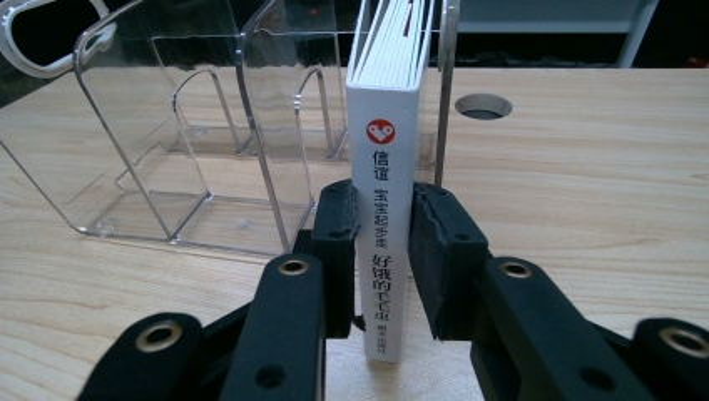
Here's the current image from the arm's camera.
farther of the spot at pixel <689, 86> and the spot at pixel <69, 24>: spot at pixel <689, 86>
the spot at pixel <330, 57> depth from viewpoint (mm): 253
the spot at pixel <689, 86> → the spot at pixel <151, 204> length (mm): 445
the spot at pixel <375, 224> range from camera (mm): 99
true distance the spot at pixel <375, 224> to the spot at pixel <330, 57> (mm): 189
